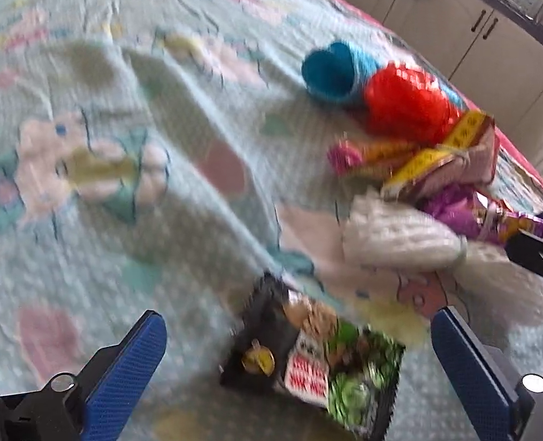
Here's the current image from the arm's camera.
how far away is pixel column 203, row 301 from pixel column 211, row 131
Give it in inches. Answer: About 4.1 in.
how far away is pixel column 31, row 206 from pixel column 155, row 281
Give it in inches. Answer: About 3.2 in.
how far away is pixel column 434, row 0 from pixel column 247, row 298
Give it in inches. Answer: About 61.8 in.
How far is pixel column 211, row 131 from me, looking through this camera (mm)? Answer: About 193 mm.
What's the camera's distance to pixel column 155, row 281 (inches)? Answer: About 5.3 in.
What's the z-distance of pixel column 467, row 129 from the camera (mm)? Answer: About 208 mm.
